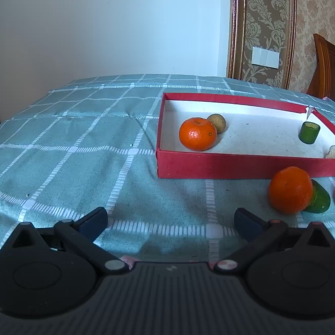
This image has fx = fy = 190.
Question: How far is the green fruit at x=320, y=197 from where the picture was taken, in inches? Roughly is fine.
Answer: Roughly 5 inches from the viewpoint.

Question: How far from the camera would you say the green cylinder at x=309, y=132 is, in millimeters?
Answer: I'd say 240 millimeters.

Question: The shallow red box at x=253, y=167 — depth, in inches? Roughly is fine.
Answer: Roughly 7 inches.

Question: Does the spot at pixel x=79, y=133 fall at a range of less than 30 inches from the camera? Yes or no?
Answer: Yes

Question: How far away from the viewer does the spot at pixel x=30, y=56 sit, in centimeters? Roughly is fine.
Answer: Roughly 62 centimeters.

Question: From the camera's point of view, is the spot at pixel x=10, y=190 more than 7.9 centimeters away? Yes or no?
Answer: Yes

